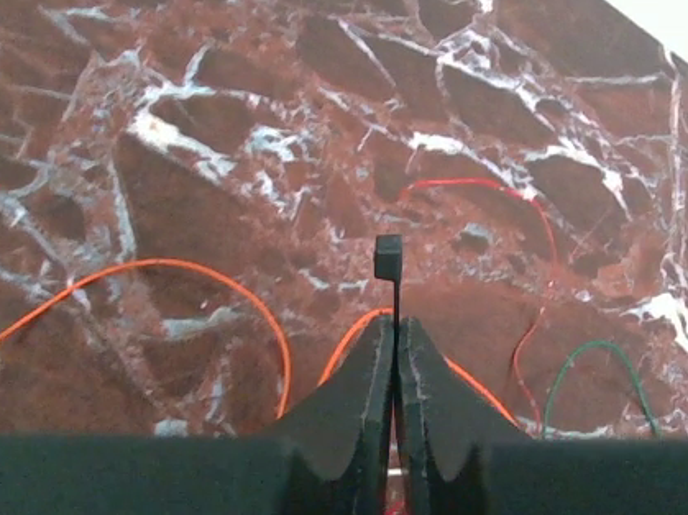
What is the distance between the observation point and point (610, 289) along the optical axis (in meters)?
0.358

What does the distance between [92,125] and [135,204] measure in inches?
1.76

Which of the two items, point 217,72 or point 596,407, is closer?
point 596,407

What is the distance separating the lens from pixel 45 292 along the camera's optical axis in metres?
0.251

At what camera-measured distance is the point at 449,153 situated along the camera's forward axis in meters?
0.368

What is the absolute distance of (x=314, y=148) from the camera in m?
0.335

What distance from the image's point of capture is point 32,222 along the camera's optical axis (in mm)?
263

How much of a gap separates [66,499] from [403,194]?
1.020 ft

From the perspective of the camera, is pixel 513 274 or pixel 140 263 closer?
pixel 140 263

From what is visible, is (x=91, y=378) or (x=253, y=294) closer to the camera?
(x=91, y=378)

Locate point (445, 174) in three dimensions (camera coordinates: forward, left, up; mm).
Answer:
(359, -58, 47)

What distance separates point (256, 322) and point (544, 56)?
315 millimetres

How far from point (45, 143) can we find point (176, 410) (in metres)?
0.130

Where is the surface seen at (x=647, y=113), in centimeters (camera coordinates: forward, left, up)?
(47.1, -23.2, 11.0)

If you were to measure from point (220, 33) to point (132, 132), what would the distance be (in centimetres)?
8.9

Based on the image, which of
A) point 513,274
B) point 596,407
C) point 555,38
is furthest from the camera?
point 555,38

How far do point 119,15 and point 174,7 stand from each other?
31 millimetres

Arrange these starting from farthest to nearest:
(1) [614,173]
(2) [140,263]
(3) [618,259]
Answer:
1. (1) [614,173]
2. (3) [618,259]
3. (2) [140,263]

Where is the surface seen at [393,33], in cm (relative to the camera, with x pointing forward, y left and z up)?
(40.9, -3.2, 14.4)

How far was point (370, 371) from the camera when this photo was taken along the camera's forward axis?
0.354ft

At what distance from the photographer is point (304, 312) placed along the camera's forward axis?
283mm

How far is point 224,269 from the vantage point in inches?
11.07

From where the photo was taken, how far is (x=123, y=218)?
0.278m
